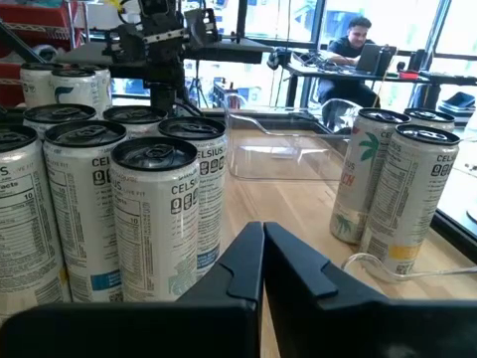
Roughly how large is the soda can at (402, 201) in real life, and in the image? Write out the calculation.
Physical size ≈ 13.9 cm
Endpoints: (381, 259), (431, 127)
Apparent size = √((431 - 381)² + (259 - 127)²) = 141 px
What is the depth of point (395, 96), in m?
3.572
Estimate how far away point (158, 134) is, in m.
0.261
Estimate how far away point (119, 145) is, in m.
0.206
